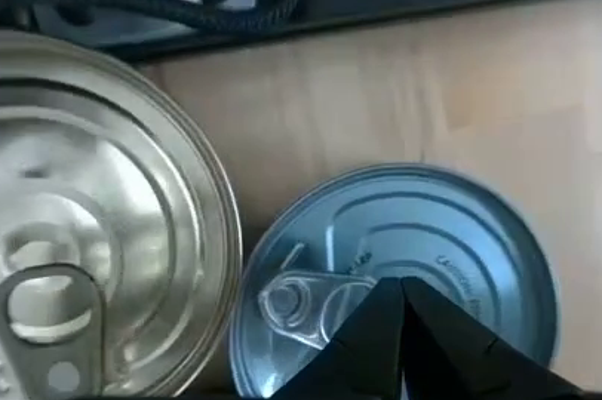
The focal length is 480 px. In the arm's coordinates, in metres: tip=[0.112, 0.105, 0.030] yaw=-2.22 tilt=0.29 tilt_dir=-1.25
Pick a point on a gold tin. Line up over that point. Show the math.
Gold tin: pixel (46, 228)
Going straight down, the gripper lands at: (369, 263)
Error right in the picture: about -0.089 m
Error up in the picture: about 0.014 m
Picture right, in the arm's axes = (cos(yaw), sin(yaw)) = (cos(-2.22), sin(-2.22)) = (-0.605, -0.797)
Picture up, in the arm's axes = (-sin(yaw), cos(yaw)) = (0.797, -0.605)
Move = error right * picture right + error up * picture up = -0.089 * (-0.605, -0.797) + 0.014 * (0.797, -0.605) = (0.065, 0.062) m
Goal = tip + move = (0.112, 0.105) + (0.065, 0.062) = (0.177, 0.167) m
Length of the move = sqrt(0.065^2 + 0.062^2) = 0.090 m
Lined up already (within 0.02 m)? 0.090 >= 0.02, so no
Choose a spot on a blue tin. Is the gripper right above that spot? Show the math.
Blue tin: pixel (454, 251)
Going straight down, the gripper lands at: (369, 263)
Error right in the picture: about 0.022 m
Error up in the picture: about 0.007 m
Picture right, in the arm's axes = (cos(yaw), sin(yaw)) = (cos(-2.22), sin(-2.22)) = (-0.605, -0.797)
Picture up, in the arm's axes = (-sin(yaw), cos(yaw)) = (0.797, -0.605)
Move = error right * picture right + error up * picture up = 0.022 * (-0.605, -0.797) + 0.007 * (0.797, -0.605) = (-0.008, -0.022) m
Goal = tip + move = (0.112, 0.105) + (-0.008, -0.022) = (0.104, 0.083) m
Length of the move = sqrt((-0.008)^2 + (-0.022)^2) = 0.023 m
Lined up (within 0.02 m)? 0.023 >= 0.02, so no
